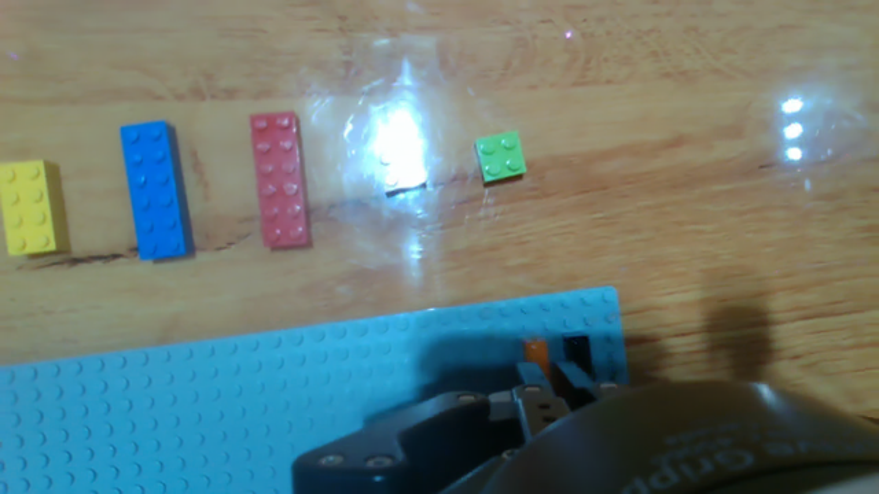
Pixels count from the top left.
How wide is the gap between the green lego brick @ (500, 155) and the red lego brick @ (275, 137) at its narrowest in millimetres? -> 64
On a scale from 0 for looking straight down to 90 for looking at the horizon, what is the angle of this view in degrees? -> 3
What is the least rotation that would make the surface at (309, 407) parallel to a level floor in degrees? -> 2
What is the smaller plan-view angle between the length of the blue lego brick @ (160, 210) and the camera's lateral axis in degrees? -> 81
